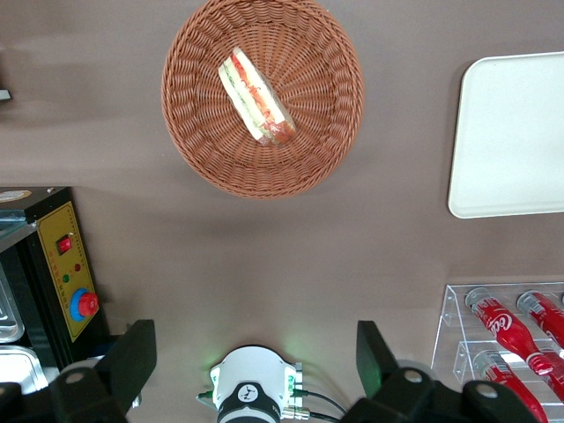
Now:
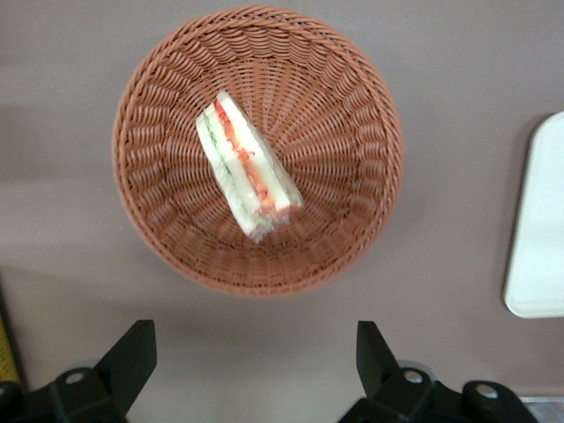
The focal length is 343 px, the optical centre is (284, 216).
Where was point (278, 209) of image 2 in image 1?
[277, 122]
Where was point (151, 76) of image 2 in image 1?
[188, 37]
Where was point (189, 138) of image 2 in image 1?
[212, 84]
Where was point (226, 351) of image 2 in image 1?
[242, 250]
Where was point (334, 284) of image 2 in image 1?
[320, 195]
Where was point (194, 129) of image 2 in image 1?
[216, 76]
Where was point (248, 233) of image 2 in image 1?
[257, 139]
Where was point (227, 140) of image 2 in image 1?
[241, 81]
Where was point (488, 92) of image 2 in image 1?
[429, 45]
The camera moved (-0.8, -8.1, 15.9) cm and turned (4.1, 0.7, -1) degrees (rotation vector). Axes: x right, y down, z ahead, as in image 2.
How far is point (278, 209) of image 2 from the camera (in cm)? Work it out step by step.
In image 1: (277, 122)
Lens distortion: small
Corrected for the turn = (277, 122) rotated by (-4.1, -0.7, 1) degrees = (274, 148)
Disparity in y = 148 − 209 = -61 px
Pixels from centre = 148 − 216 = -68 px
Depth = (focal length × move down − pixels from centre × move ahead) / disparity = (343 × (-8.1) − (-68) × 15.9) / (-61) = (-2778.3 − (-1081.2)) / (-61) = -1697.1 / (-61) = 27.8 cm
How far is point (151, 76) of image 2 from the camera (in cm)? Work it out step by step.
In image 1: (188, 37)
Lens distortion: small
Corrected for the turn = (188, 37) rotated by (-4.1, -0.7, 1) degrees = (190, 65)
Disparity in x = 190 − 151 = 39 px
Pixels from centre = 190 − 284 = -94 px
Depth = (focal length × move right − pixels from centre × move ahead) / disparity = (343 × (-0.8) − (-94) × 15.9) / 39 = (-274.4 − (-1494.6)) / 39 = 1220.2 / 39 = 31.3 cm
